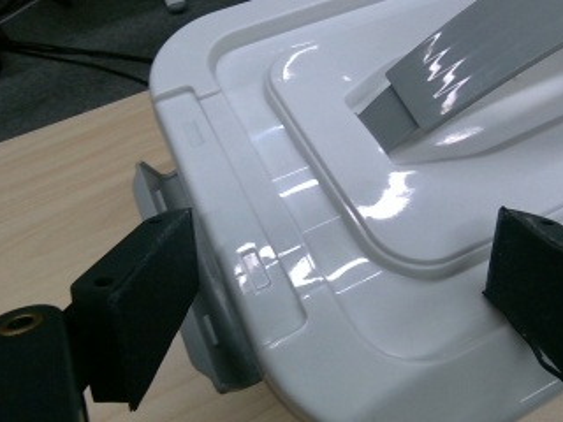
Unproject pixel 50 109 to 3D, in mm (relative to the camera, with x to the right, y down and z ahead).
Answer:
(-731, -321, 1262)

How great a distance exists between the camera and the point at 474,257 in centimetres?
10.3

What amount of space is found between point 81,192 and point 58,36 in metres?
1.494

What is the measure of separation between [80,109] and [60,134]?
1.078m

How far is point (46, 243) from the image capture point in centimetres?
26.4

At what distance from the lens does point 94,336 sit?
0.068 metres

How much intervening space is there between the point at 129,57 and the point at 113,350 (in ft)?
4.957

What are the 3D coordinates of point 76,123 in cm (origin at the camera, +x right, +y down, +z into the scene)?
(-16.5, -7.0, 31.9)

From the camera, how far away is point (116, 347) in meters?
0.067

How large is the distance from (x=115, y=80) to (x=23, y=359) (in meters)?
1.436

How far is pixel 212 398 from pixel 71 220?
6.15 inches

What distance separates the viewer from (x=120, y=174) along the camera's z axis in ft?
0.950

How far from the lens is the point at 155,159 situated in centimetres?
29.4

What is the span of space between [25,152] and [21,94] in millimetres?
1239

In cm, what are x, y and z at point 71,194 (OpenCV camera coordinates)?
(-14.9, -1.2, 28.3)

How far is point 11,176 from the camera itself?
0.971 ft

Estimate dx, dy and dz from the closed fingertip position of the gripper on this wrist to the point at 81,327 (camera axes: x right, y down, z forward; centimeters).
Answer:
(-5.2, 1.2, -4.5)

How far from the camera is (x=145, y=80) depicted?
4.287 feet

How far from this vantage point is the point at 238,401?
0.205 m
